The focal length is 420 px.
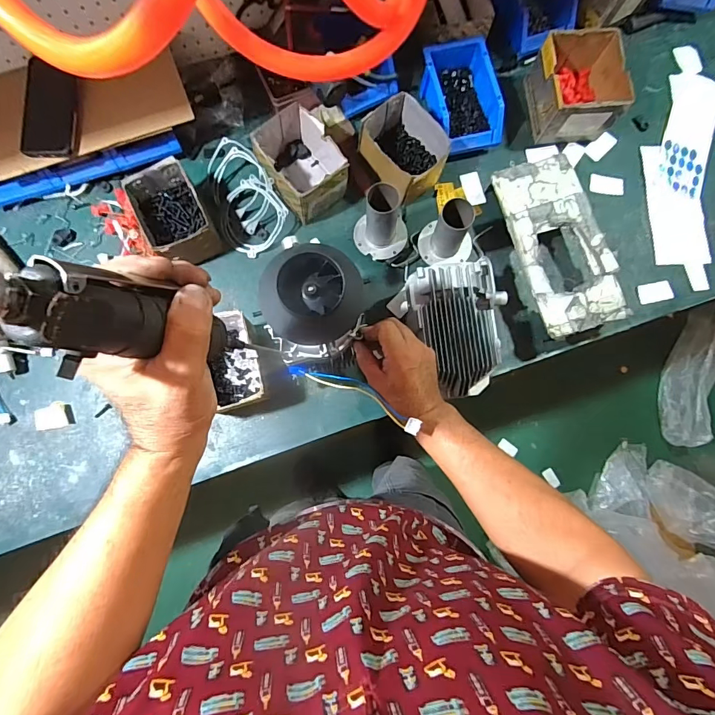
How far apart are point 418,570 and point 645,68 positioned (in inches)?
41.11

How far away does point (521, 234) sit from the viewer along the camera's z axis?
718 mm

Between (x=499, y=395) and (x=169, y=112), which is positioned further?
(x=499, y=395)

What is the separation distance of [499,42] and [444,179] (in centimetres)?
29.5

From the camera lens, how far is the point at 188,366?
0.824 feet

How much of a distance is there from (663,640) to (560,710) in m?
0.12

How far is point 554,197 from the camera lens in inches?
28.58

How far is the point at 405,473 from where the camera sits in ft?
2.58

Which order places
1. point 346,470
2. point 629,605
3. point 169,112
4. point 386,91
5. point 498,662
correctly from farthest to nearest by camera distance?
point 346,470, point 386,91, point 169,112, point 629,605, point 498,662

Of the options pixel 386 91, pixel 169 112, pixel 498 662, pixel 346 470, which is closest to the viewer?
pixel 498 662

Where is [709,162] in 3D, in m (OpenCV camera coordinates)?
(0.681, -0.378, 0.805)

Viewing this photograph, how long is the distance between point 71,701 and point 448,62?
999 mm

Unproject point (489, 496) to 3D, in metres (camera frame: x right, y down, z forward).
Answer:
(0.132, 0.138, 0.414)

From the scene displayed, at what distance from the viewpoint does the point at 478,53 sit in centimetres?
75.0

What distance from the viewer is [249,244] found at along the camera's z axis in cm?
75.8

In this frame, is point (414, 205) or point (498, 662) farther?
point (414, 205)

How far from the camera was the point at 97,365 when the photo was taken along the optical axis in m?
0.25

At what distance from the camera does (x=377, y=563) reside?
0.32m

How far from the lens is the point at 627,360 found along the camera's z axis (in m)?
1.50

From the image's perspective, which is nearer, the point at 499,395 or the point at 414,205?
the point at 414,205

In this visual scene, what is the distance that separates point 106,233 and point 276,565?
68.4 centimetres

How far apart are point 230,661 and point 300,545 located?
0.12m

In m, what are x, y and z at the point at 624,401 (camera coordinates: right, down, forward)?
(0.959, 0.160, 1.492)
